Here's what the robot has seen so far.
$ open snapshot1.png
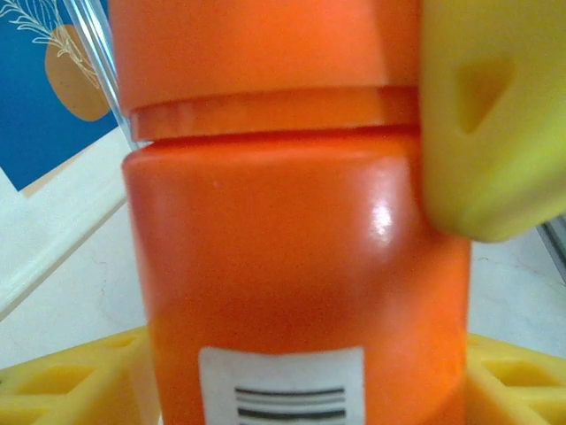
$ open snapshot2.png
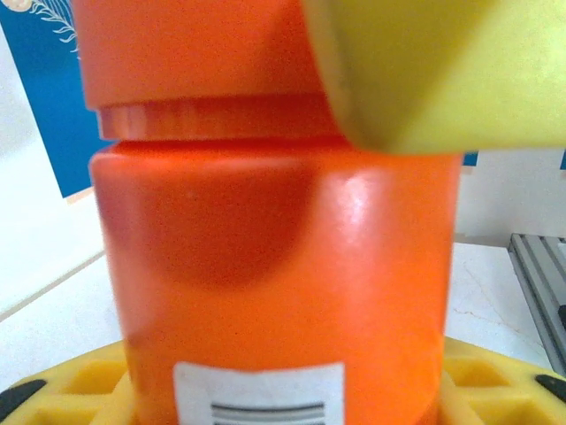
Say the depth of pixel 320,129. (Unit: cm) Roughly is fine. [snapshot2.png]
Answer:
5 cm.
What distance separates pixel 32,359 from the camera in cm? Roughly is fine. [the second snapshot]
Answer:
43 cm.
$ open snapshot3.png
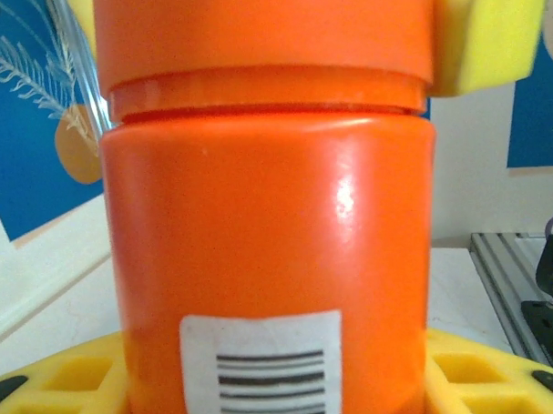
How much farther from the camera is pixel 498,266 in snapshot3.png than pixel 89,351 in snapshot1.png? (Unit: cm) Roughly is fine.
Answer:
49 cm.
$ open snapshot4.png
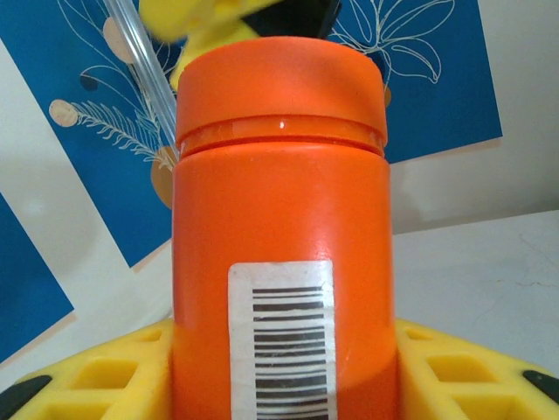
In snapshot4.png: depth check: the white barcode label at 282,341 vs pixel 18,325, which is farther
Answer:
Pixel 18,325.
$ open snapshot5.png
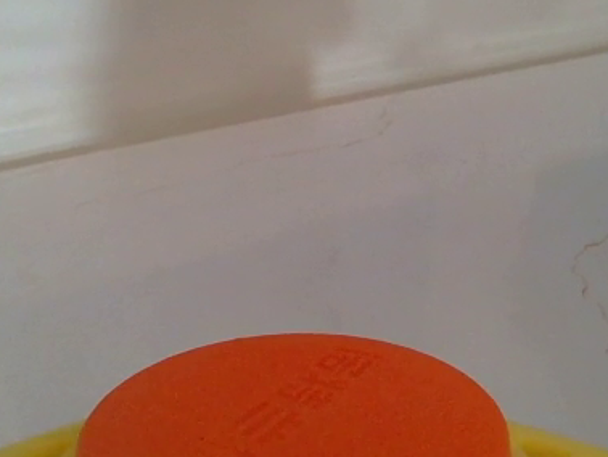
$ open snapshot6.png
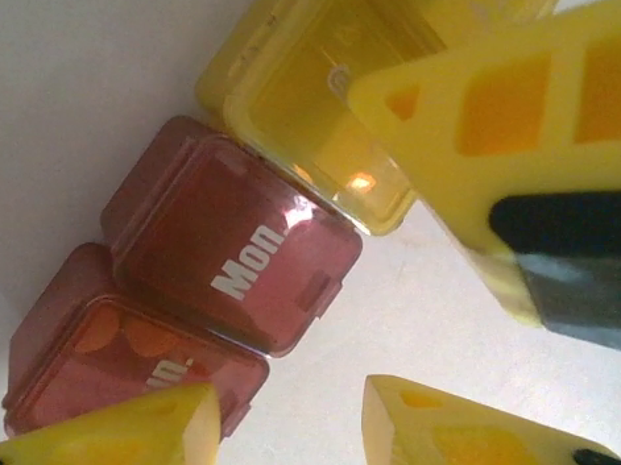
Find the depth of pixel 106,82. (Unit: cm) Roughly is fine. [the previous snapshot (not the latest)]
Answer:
43 cm.
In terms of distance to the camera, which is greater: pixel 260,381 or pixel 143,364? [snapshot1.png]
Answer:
Pixel 143,364.
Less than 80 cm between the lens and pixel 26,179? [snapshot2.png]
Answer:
Yes.
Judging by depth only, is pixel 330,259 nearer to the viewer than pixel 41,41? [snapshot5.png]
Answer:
Yes.
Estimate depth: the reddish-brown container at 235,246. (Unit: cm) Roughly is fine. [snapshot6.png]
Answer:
8 cm.
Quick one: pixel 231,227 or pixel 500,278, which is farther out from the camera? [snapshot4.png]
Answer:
Pixel 500,278.
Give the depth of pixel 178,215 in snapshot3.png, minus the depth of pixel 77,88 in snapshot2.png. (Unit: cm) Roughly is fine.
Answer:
-56 cm.
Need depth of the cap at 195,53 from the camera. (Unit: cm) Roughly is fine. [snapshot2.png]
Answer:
4 cm.
